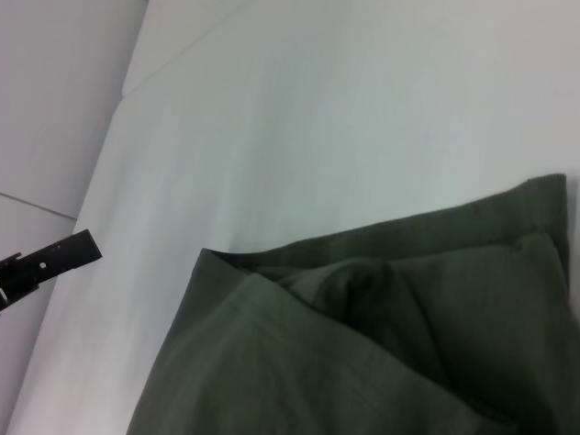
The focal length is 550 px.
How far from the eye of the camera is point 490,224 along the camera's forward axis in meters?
0.237

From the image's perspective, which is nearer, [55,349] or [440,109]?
[440,109]

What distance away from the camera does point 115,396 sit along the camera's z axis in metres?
0.507

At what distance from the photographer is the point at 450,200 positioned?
27.1cm

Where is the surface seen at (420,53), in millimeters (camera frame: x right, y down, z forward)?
(77, -96, 328)

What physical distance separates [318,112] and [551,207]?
8.24 inches

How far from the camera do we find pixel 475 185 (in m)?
0.262

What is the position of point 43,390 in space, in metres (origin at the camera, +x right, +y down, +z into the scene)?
(-0.299, 0.211, 0.683)

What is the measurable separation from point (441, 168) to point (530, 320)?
0.107m

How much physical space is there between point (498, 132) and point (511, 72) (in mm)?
31

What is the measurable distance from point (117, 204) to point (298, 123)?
372 millimetres

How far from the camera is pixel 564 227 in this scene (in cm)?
21.0

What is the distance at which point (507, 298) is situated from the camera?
0.202m

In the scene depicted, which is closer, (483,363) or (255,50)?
(483,363)

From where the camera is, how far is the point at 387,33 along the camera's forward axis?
362 mm

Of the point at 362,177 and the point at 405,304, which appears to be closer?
the point at 405,304

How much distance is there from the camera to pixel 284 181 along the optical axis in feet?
1.317

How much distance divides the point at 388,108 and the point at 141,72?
1.924 ft

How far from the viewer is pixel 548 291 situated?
196mm

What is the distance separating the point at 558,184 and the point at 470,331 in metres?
0.068

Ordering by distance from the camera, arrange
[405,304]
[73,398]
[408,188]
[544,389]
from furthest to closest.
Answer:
[73,398], [408,188], [405,304], [544,389]

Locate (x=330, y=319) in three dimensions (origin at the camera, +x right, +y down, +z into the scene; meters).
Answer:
(0.016, 0.041, 0.221)

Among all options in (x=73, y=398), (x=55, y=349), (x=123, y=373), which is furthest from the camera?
(x=55, y=349)
